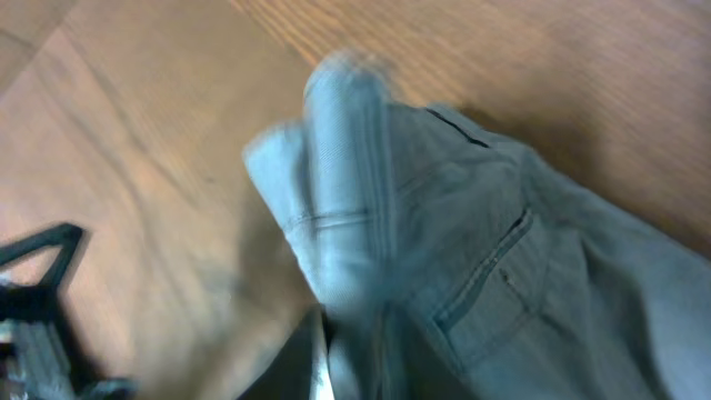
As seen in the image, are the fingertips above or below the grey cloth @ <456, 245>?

In the image, the fingertips are below the grey cloth @ <456, 245>.

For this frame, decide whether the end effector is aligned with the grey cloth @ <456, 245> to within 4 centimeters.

No

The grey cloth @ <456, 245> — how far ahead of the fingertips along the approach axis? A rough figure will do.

Around 0.13 meters forward.

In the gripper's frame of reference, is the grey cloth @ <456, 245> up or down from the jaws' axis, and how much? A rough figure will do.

It's 0.06 meters down.

